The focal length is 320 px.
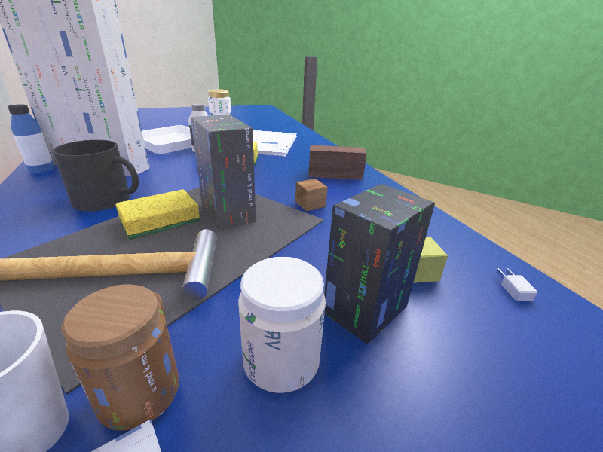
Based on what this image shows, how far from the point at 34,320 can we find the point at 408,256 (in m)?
0.295

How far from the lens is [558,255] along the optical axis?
7.198 feet

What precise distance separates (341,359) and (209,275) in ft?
0.573

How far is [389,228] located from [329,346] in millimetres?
138

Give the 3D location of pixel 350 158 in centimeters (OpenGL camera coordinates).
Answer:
(10.4, 14.2, -68.1)

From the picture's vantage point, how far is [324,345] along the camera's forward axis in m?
0.318

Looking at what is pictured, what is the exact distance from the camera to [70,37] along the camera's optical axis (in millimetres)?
556

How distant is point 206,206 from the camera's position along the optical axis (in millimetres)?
531

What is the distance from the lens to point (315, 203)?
565 millimetres

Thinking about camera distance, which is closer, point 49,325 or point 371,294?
point 371,294

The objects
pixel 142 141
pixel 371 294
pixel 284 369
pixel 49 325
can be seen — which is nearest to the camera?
pixel 284 369

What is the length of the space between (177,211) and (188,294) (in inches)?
6.74

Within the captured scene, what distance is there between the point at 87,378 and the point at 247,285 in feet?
0.383

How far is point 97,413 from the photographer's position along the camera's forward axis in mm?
233

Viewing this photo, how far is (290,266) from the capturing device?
0.267 m

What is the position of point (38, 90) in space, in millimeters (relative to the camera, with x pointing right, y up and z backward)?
(-505, 262, -624)

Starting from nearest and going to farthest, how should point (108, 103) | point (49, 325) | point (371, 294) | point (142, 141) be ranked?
point (371, 294), point (49, 325), point (108, 103), point (142, 141)

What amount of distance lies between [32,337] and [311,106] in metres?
2.825

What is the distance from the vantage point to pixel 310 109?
2819 millimetres

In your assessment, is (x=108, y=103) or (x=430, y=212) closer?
(x=430, y=212)

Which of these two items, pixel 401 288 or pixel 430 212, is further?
pixel 401 288

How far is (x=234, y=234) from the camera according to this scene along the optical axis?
1.587ft

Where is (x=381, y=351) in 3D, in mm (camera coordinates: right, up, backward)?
(77, -122, -315)
